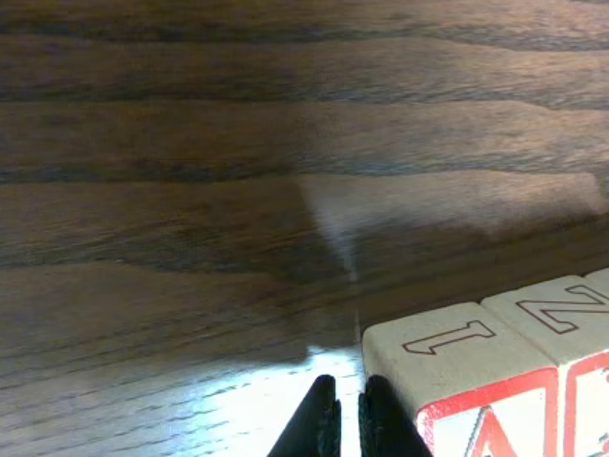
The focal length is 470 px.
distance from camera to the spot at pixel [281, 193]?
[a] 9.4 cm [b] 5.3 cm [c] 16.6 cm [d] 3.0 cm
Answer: a
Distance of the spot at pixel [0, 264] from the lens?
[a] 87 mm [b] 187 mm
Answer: a
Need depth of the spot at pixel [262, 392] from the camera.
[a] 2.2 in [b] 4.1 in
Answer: b
